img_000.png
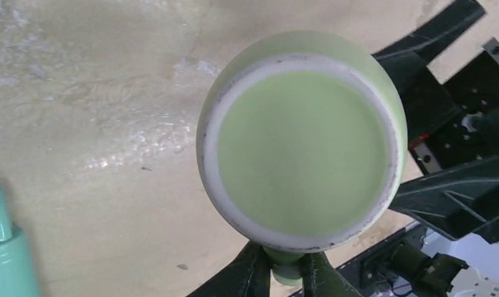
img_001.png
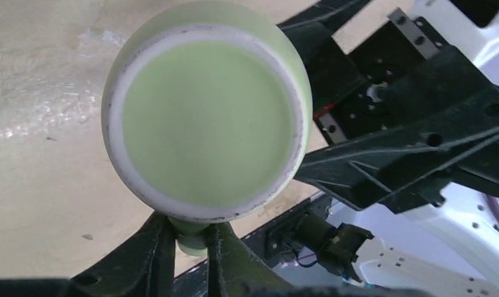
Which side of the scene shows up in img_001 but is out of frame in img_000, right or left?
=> right
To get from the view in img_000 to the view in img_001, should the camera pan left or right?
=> right
